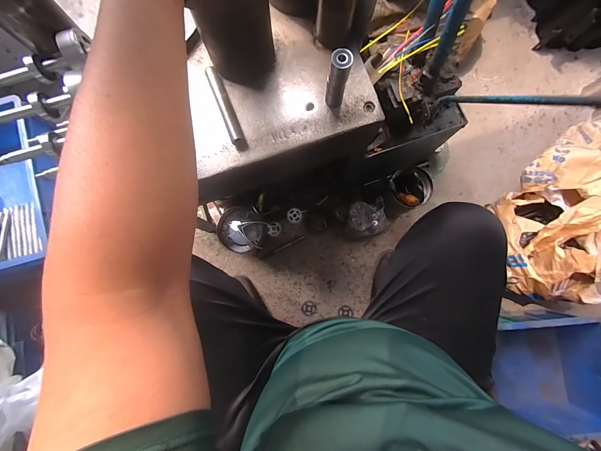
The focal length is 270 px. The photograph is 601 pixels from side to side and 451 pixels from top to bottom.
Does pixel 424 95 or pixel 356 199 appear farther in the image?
pixel 356 199

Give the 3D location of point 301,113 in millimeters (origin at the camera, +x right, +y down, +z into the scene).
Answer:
(1, -197, 466)

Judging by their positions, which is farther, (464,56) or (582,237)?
(464,56)

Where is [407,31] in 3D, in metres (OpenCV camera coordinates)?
(0.235, -0.424, 0.581)

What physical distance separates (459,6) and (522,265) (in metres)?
0.646

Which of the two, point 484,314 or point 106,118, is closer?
point 106,118

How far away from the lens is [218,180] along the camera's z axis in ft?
2.620

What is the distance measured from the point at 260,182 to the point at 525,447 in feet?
2.550

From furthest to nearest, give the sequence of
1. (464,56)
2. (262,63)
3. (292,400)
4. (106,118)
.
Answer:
(464,56)
(262,63)
(292,400)
(106,118)

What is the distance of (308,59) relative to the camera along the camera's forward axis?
47.9cm

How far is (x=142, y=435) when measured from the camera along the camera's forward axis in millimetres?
156

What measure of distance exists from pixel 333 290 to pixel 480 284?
48.2 centimetres

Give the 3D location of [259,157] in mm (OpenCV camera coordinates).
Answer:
(-70, -116, 452)

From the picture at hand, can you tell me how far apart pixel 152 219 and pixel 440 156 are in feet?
3.151

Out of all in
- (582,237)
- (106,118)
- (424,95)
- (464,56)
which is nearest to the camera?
(106,118)

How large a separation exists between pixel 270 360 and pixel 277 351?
0.068ft

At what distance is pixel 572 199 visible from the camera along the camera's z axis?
2.351ft

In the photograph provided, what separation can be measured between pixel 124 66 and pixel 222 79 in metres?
0.319

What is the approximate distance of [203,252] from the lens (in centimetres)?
87.3

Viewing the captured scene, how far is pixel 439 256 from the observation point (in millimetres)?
419

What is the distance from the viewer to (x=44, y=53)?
0.332m

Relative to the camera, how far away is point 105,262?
6.38 inches

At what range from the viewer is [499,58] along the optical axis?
3.199ft
